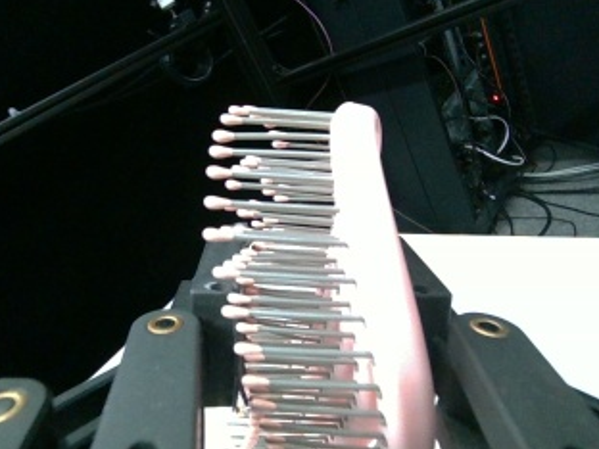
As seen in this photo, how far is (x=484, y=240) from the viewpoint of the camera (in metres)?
0.41

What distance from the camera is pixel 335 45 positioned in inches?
46.00

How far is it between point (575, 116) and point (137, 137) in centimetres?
143.0

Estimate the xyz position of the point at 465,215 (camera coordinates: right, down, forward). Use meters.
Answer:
(0.524, -0.027, 1.381)

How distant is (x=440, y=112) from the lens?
1.22 metres

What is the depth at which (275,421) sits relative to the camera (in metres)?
0.08

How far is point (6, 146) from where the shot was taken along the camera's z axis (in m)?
0.83

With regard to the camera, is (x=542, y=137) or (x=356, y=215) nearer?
(x=356, y=215)

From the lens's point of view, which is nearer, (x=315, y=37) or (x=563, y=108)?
(x=315, y=37)

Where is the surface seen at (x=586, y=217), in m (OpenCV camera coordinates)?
(0.899, -0.021, 1.397)

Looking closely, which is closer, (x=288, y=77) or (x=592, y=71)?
(x=288, y=77)

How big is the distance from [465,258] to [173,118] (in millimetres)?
927

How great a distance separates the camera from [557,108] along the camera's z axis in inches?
60.52

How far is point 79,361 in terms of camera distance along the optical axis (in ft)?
3.20

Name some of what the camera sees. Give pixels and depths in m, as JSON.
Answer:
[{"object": "bristles", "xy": [287, 284], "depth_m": 0.081}]

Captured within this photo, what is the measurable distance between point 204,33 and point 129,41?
0.697ft

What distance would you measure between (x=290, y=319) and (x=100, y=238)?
1.05 m

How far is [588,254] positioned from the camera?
1.154 ft
